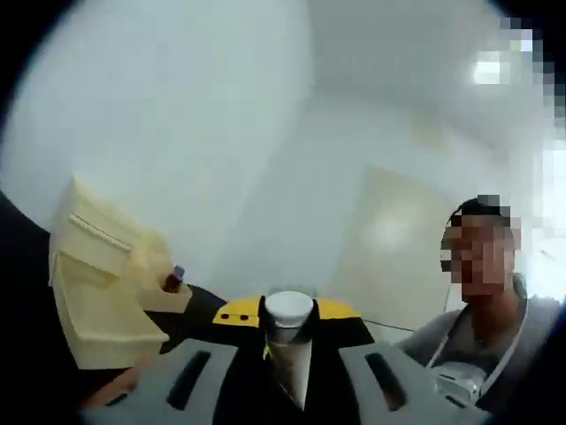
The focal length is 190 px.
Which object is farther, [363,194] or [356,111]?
[356,111]

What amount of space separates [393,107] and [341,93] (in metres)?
0.411

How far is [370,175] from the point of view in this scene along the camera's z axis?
870mm

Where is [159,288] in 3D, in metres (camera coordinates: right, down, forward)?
(-0.301, 0.177, 0.345)

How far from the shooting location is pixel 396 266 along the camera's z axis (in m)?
0.689

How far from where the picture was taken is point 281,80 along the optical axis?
78.1cm

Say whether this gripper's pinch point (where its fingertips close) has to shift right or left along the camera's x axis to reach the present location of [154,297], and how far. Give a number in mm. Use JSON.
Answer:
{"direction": "left", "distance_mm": 259}

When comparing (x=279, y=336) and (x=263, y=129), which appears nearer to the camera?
(x=279, y=336)

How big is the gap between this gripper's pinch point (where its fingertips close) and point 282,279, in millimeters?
661

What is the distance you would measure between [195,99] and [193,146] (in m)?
0.149

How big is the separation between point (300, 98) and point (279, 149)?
39.3cm

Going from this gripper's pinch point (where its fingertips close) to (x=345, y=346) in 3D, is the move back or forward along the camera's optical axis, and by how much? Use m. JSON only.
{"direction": "back", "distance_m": 0.065}

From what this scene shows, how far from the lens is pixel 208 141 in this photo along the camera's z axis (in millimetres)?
552

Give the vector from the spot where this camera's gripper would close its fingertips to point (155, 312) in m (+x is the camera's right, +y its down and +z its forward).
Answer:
(-0.268, 0.155, 0.151)

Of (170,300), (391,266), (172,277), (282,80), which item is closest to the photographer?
(170,300)

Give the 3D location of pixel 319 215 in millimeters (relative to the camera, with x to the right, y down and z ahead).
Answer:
(150, 9, 829)

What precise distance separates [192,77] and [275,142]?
2.050 ft

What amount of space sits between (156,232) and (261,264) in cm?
45.8

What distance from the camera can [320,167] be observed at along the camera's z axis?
3.037ft

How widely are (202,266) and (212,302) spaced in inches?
7.05

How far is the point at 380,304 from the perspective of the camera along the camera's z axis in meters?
0.635

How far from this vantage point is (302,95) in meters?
1.033

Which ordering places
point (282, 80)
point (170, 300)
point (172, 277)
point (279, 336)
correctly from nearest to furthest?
1. point (279, 336)
2. point (170, 300)
3. point (172, 277)
4. point (282, 80)

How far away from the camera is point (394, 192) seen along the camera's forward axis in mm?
819

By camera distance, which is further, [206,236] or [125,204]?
[206,236]

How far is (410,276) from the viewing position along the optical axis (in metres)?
0.658

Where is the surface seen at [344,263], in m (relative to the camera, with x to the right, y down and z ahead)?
(0.242, 0.206, 0.732)
